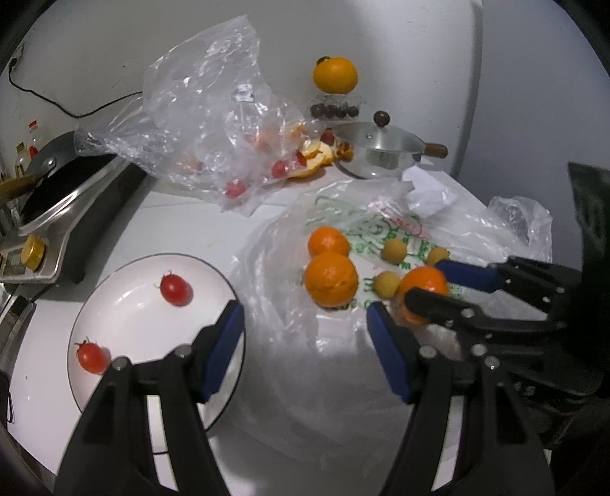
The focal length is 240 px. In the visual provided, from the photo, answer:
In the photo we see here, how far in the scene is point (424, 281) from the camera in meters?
0.149

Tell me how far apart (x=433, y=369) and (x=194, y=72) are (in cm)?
35.2

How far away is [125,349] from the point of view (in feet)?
0.478

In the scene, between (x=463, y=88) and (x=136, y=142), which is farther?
(x=463, y=88)

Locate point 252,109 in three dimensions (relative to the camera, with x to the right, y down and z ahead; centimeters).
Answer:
(-7.2, -19.4, 28.4)

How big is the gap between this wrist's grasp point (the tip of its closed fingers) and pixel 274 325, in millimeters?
25

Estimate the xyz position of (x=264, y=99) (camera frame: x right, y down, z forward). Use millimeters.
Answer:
(-56, -214, 289)

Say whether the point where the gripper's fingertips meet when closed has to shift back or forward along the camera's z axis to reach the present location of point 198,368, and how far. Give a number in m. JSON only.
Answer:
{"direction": "back", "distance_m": 0.062}

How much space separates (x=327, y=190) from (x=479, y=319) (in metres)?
0.185

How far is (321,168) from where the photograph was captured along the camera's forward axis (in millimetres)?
395

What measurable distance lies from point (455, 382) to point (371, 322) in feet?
0.183

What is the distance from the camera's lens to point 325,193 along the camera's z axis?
238mm

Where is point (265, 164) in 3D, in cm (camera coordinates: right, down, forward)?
(-5.3, -11.6, 31.2)

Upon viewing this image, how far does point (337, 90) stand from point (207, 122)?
0.299 metres

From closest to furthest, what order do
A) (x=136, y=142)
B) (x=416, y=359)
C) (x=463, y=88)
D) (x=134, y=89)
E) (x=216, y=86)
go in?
1. (x=416, y=359)
2. (x=216, y=86)
3. (x=136, y=142)
4. (x=134, y=89)
5. (x=463, y=88)

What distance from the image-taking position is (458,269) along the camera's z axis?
147 millimetres

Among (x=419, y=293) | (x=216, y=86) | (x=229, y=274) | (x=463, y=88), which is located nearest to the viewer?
(x=419, y=293)

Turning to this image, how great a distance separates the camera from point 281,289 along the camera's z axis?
168 mm

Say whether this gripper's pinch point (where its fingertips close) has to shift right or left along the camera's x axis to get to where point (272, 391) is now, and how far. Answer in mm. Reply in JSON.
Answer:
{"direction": "left", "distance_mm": 22}

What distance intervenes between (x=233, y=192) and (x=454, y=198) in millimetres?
283

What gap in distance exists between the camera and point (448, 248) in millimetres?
234

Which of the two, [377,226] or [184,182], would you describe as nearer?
[377,226]

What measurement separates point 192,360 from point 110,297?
178 millimetres

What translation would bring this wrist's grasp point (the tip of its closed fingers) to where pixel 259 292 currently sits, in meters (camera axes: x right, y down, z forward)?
(-0.029, -0.004, 0.021)

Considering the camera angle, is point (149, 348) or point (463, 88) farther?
point (463, 88)

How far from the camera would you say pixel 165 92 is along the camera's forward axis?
0.664ft

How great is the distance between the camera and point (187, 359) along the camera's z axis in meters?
0.070
